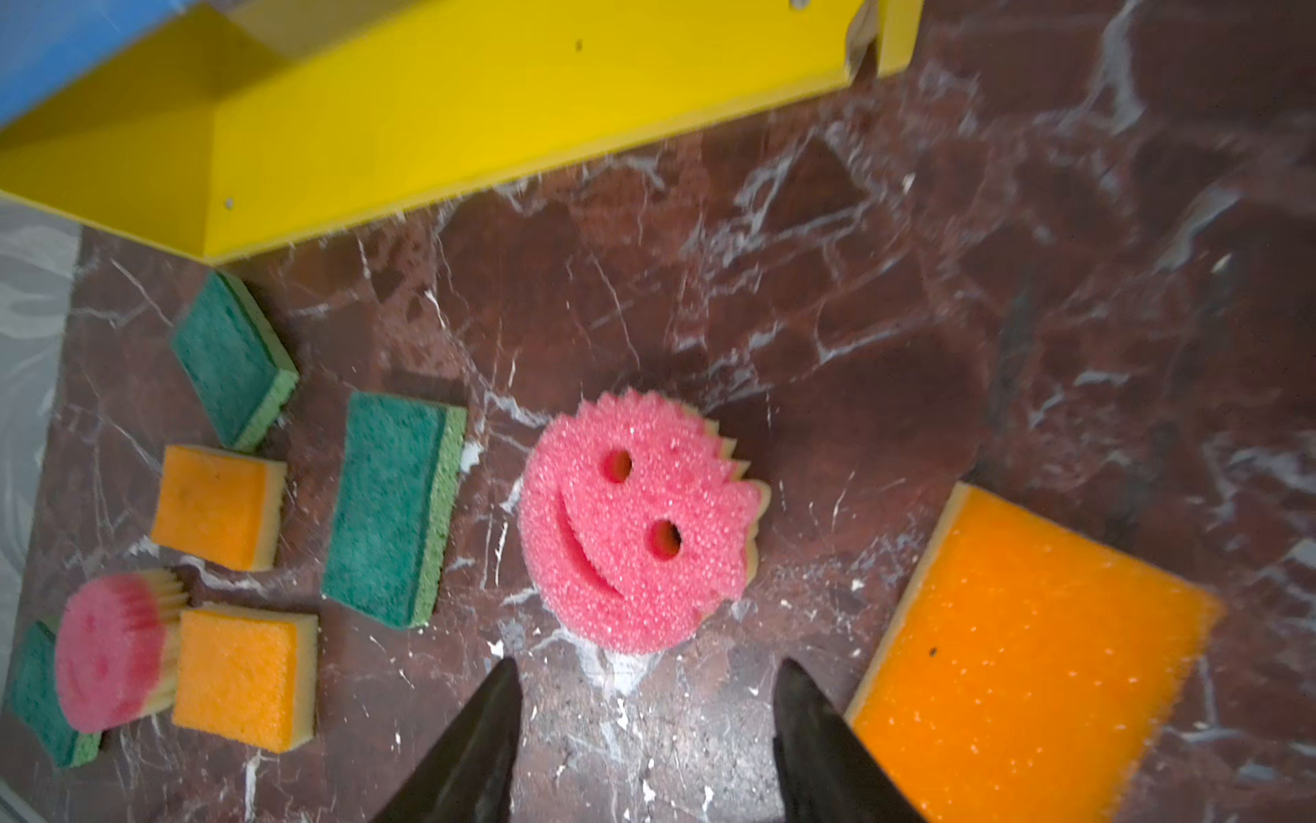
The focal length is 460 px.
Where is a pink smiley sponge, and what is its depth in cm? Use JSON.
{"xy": [638, 520], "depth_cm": 19.0}
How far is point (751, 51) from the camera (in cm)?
21.3
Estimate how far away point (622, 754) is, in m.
0.219
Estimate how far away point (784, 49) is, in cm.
20.8
